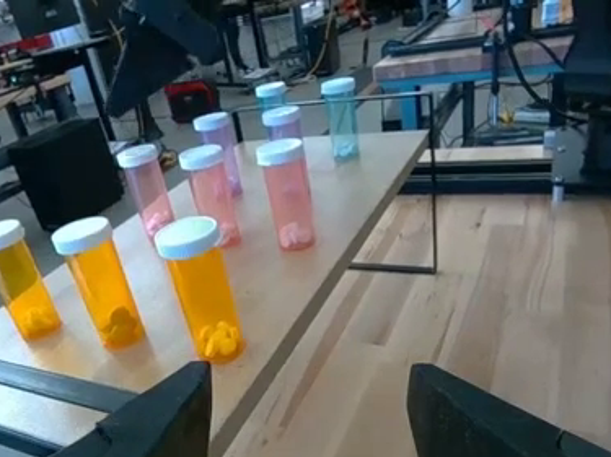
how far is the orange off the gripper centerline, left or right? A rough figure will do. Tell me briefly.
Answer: Should be 0.04m to the left.
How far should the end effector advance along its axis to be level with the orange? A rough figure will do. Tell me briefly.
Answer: Approximately 0.11m.
